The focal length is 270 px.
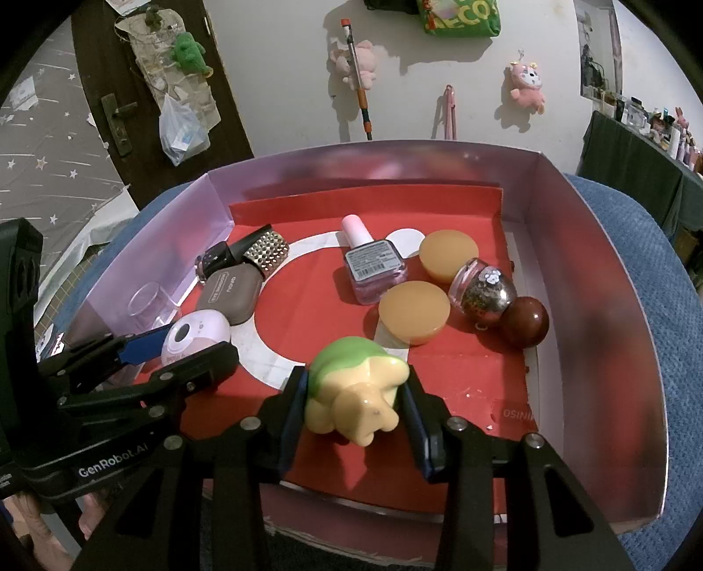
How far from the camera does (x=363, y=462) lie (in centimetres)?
10.7

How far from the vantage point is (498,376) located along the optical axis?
0.12 meters

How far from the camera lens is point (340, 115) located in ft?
3.53

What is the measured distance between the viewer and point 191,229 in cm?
23.3

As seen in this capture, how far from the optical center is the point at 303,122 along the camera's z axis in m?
1.13

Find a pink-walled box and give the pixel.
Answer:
[611,281]

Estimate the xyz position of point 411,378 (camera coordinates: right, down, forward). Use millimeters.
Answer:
(24, 30, 104)

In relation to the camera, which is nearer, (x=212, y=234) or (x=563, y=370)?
(x=563, y=370)

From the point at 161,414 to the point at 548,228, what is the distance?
233 millimetres

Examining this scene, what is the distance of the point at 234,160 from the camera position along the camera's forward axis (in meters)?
1.16

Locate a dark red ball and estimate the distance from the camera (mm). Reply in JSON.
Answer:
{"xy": [525, 321], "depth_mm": 113}

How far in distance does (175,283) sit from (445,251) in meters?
0.24

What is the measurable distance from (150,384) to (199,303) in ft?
0.30

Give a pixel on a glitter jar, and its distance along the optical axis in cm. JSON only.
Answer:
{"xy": [483, 294], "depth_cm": 12.7}

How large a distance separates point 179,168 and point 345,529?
1199mm

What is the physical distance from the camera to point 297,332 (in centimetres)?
16.5

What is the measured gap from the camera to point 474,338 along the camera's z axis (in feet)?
0.45

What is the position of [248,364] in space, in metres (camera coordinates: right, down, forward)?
(-0.064, 0.036, 0.154)

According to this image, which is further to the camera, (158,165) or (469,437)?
(158,165)

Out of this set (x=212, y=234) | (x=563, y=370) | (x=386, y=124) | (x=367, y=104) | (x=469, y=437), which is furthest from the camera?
(x=386, y=124)
